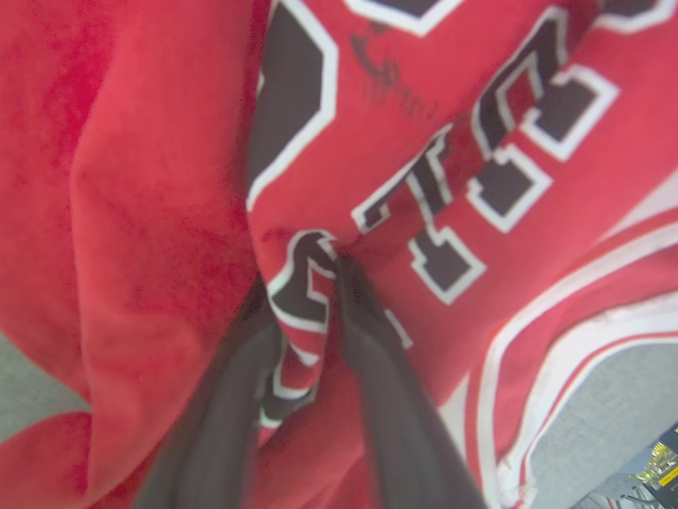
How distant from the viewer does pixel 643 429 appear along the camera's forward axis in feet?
0.476

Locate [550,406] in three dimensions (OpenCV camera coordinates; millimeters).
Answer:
(71, 51, 118)

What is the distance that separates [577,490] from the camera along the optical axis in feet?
0.510

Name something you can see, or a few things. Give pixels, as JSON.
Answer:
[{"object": "lettered cloth", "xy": [438, 197]}]

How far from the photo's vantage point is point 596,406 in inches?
5.05

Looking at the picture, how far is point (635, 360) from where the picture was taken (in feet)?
0.400

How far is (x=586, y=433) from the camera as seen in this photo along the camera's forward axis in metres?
0.135

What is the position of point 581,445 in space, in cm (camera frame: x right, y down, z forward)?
(9.6, 7.6, 13.8)

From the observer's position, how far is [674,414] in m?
0.146

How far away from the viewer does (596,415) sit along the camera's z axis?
13.1 cm

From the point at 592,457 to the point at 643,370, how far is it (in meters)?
0.047

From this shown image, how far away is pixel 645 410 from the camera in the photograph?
0.451ft

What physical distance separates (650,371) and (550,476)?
0.189ft
